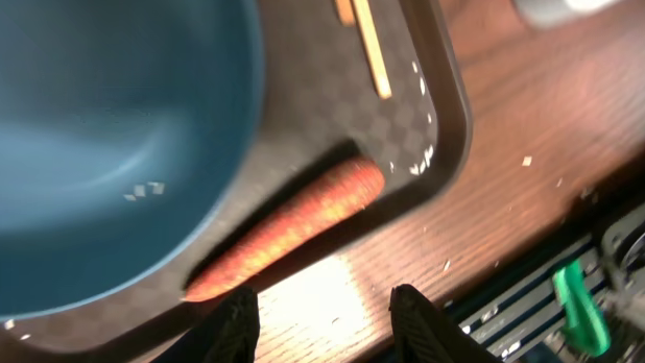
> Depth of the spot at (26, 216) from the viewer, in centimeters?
~16.5 cm
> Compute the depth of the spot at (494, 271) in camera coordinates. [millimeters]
~256 mm
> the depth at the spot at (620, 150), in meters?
~0.262 m
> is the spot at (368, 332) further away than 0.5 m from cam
No
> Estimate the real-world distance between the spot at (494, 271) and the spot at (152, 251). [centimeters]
~23.4 cm
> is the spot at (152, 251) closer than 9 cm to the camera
No
